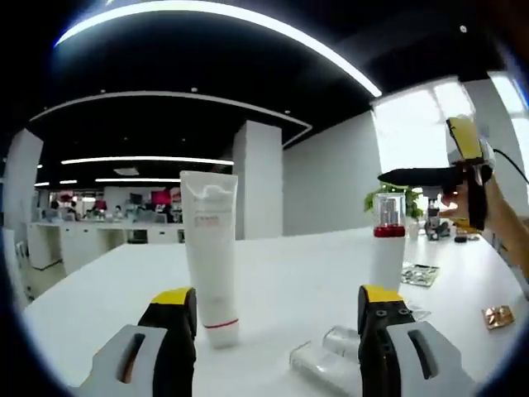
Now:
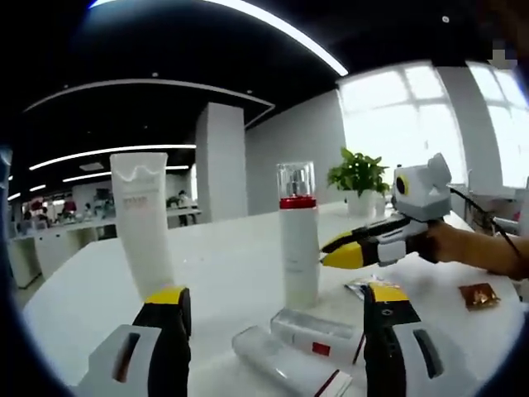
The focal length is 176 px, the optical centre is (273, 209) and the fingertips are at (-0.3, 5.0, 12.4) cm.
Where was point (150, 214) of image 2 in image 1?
[221, 234]
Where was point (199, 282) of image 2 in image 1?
[247, 296]
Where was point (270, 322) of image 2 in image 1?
[324, 338]
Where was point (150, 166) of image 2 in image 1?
[223, 186]
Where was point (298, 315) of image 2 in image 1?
[350, 331]
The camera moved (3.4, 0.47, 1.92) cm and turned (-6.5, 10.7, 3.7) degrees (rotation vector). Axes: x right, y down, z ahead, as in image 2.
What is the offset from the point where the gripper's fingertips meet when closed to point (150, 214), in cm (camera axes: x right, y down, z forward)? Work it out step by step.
Match in image 1: (221, 234)
Lens distortion: too large to triangulate
Depth ≈ 13.1 cm
Right of the camera ≈ -11.1 cm
Down from the camera ≈ 0.5 cm
Offset = (right, down, depth) - fingertips = (-11.1, 0.5, 13.1) - (-0.3, 5.0, 12.4) = (-10.8, -4.5, 0.7) cm
Between the fingers? no
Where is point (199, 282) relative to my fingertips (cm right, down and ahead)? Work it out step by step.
Match in image 1: (247, 296)
Lens distortion: too large to triangulate
Depth ≈ 26.2 cm
Right of the camera ≈ -12.5 cm
Down from the camera ≈ 12.4 cm
Offset = (right, down, depth) - fingertips = (-12.5, 12.4, 26.2) - (-0.3, 5.0, 12.4) = (-12.2, 7.4, 13.8) cm
Between the fingers? no
